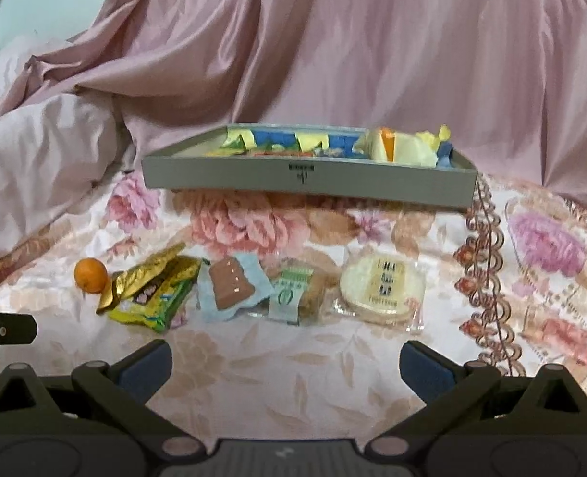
distance from camera to point <562, 308>? [millimetres] No need to be exact. Number only.
265
what is distance of point <384, 296> to the camera
[millimetres] No need to be exact. Number only.
279
How far back from the lens is point <179, 340>? [millimetres] No need to be exact. Number only.
264
Which one is more distant from the lens: point <185, 72> or point <50, 230>?
point <185, 72>
How far does the camera sit from point <247, 29>? [millimetres] No need to be exact. Number only.
528
Depth reading at point <330, 249>? [millimetres] No need to be exact. Number only.
364
In three-dimensional space, how far apart are point <185, 72> and point <50, 230>? [millimetres] No need to be exact. Number only.
307
